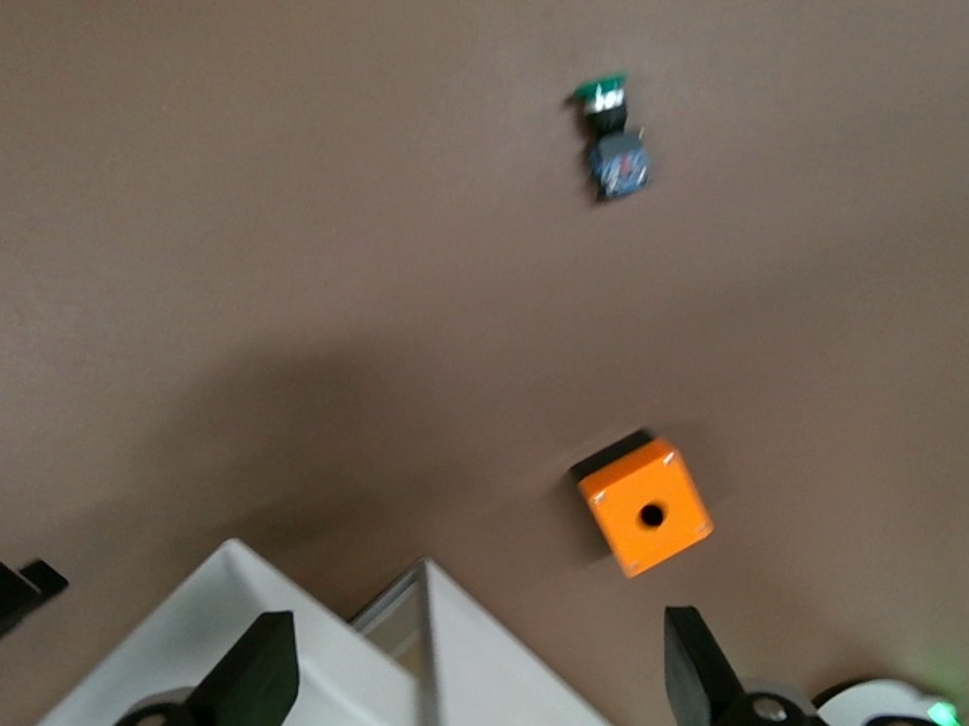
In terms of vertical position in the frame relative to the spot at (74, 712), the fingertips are further up.
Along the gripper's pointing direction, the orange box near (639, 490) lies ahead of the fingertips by 29.6 centimeters.
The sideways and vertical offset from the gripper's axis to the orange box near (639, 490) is 10.0 centimeters to the right and 4.8 centimeters down.
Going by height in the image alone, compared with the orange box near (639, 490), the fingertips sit lower.
